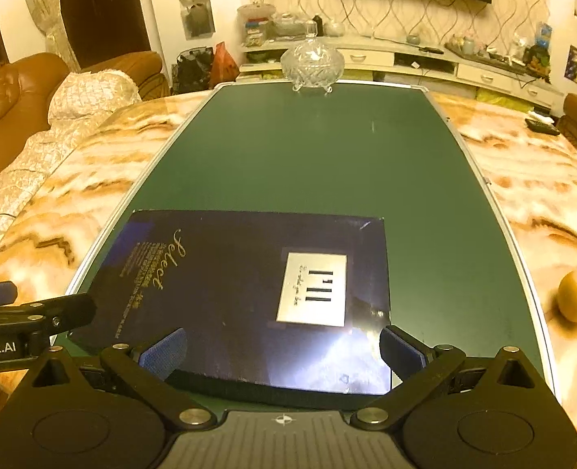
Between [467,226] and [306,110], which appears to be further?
[306,110]

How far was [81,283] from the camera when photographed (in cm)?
31.6

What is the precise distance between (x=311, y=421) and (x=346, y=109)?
616 mm

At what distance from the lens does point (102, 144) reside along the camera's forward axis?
0.63 meters

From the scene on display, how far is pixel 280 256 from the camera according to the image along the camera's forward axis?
0.817ft

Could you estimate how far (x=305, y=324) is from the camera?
20.5 cm

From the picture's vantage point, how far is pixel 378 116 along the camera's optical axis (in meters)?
0.56

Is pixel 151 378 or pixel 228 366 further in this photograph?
pixel 228 366

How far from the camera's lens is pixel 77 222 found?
421 mm

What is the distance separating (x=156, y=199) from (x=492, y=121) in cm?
76.3

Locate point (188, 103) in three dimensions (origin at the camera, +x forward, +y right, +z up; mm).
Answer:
(721, -261, 349)

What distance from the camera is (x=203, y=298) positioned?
0.23 m

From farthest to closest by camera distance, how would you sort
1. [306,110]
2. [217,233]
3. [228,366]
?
1. [306,110]
2. [217,233]
3. [228,366]

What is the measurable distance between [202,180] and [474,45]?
2.05 meters

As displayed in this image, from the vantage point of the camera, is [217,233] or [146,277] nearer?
[146,277]

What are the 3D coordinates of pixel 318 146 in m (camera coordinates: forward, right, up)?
(0.480, 0.049, 0.143)

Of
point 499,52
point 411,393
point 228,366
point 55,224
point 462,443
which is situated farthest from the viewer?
point 499,52

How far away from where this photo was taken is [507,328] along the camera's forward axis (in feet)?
0.79

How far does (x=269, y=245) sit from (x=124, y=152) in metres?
0.50

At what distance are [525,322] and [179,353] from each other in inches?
12.87

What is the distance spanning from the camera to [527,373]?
5.9 centimetres

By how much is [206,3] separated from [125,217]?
2049 millimetres

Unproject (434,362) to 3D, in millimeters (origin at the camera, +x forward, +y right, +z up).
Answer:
(76, 43, -37)
